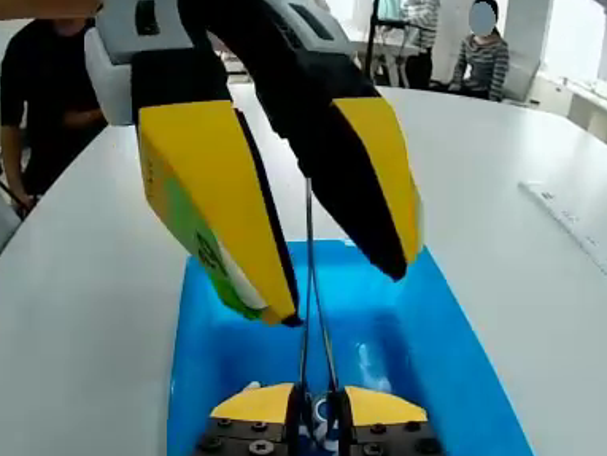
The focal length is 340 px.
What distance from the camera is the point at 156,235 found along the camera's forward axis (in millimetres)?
253

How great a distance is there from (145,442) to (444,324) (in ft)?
0.51

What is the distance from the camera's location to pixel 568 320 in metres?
0.19

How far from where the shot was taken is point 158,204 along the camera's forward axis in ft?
0.27

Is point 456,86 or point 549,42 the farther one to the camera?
point 549,42

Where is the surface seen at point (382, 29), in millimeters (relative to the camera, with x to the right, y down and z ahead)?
(482, -1269, 1830)

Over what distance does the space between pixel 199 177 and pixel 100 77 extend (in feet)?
0.14

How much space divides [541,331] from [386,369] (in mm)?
119

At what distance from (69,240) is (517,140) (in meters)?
0.66

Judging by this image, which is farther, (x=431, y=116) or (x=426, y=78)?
(x=426, y=78)

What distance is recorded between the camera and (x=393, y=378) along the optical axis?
6.24 inches

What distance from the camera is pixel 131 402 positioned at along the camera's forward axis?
14.1cm

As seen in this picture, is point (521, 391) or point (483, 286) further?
point (483, 286)

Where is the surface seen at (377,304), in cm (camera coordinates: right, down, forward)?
(4.3, 4.5, 19.1)

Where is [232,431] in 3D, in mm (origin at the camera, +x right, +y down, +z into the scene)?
(-19, 53, 76)

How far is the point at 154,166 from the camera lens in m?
0.07

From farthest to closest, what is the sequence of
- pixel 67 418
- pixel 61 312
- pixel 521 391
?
pixel 61 312 > pixel 521 391 > pixel 67 418

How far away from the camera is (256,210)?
0.235ft

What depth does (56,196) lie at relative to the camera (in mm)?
302

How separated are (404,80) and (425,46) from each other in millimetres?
305

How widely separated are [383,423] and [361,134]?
0.255 ft

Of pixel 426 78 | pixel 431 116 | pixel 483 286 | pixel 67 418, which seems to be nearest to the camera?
pixel 67 418

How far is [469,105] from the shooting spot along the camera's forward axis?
67.4cm
